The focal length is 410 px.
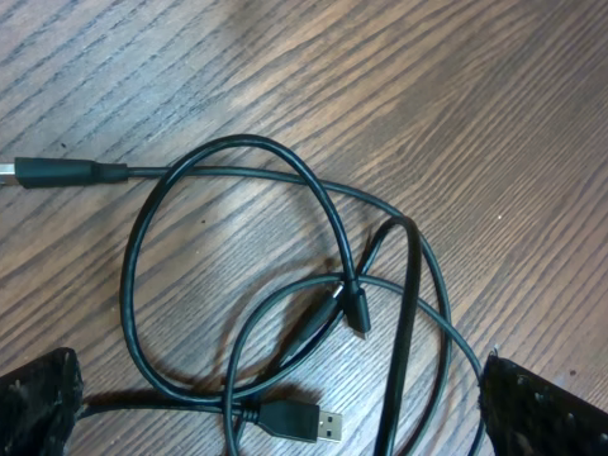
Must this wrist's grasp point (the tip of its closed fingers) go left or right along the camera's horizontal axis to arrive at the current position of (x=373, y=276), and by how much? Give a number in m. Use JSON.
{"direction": "right", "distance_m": 0.039}

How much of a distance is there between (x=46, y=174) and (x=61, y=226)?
0.024 m

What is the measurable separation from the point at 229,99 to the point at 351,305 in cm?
11.0

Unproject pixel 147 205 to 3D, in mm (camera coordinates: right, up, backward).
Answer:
(-63, 9, -164)

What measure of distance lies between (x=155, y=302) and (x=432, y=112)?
0.161 metres

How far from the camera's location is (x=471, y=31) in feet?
0.702

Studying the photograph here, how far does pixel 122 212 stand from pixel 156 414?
9.0 centimetres

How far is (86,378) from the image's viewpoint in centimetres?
16.6

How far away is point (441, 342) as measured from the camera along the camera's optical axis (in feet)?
0.750

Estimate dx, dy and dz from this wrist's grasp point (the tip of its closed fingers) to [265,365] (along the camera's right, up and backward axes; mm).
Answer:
(-14, -31, -98)

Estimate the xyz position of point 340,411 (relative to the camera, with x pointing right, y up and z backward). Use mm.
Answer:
(18, -93, -210)

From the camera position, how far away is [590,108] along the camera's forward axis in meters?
0.249

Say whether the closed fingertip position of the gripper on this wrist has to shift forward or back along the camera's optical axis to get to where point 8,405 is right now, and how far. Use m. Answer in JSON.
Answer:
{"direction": "back", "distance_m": 0.027}

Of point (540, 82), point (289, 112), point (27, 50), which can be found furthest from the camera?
point (540, 82)

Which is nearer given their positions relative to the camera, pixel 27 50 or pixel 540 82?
pixel 27 50

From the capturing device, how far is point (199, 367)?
18.2 centimetres

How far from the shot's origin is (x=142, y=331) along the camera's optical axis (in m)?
0.172

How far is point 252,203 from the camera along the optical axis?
0.601 ft

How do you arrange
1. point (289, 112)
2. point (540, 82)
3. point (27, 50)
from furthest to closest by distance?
point (540, 82)
point (289, 112)
point (27, 50)

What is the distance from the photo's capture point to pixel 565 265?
0.838ft

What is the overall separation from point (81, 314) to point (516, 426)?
6.09 inches

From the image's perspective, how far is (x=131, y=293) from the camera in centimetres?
16.3

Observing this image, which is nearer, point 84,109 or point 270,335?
point 84,109

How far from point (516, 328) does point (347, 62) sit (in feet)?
0.593

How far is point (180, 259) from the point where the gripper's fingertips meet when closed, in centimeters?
9.5

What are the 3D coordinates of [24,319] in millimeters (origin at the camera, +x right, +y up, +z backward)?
(-109, -36, -156)

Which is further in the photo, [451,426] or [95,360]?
[451,426]
